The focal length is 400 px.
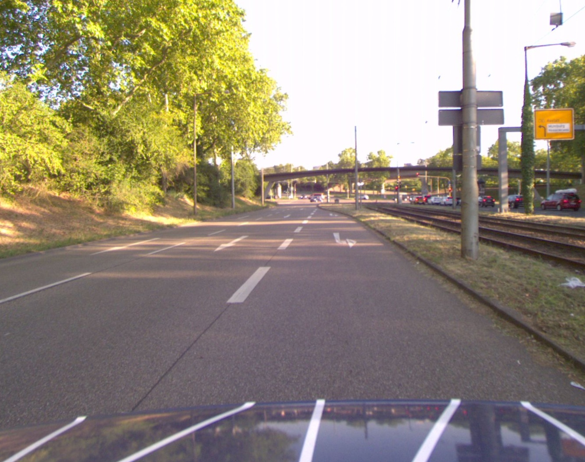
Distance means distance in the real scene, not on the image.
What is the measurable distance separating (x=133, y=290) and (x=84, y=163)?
19587 mm

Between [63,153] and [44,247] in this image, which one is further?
[63,153]

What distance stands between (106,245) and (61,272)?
6.08 meters

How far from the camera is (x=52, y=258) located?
13.2 m

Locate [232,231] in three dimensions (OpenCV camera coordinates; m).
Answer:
(-3.26, -0.05, 20.91)

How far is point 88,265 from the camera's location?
1127cm

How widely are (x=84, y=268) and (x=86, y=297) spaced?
3.64 m

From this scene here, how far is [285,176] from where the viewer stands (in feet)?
257

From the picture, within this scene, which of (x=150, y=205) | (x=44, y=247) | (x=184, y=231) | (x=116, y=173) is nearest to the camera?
(x=44, y=247)

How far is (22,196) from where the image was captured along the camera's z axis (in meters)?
21.0

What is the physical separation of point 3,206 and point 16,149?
3.81m

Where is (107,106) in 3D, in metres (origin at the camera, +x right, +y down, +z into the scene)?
(-12.67, -8.39, 26.99)

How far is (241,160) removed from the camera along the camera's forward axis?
65979mm

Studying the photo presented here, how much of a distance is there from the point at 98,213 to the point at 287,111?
51.7 m

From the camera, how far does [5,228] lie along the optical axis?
16164 mm

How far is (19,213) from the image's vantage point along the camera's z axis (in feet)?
59.4

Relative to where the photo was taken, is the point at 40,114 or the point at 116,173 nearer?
the point at 40,114

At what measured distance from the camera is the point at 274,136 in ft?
207

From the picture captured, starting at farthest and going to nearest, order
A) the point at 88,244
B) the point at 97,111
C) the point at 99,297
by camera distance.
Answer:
the point at 97,111 > the point at 88,244 > the point at 99,297

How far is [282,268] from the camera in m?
9.58

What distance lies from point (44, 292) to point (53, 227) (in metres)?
11.9

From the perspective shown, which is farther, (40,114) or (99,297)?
(40,114)

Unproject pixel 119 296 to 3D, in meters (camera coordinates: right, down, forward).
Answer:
(-3.15, 1.15, 7.44)
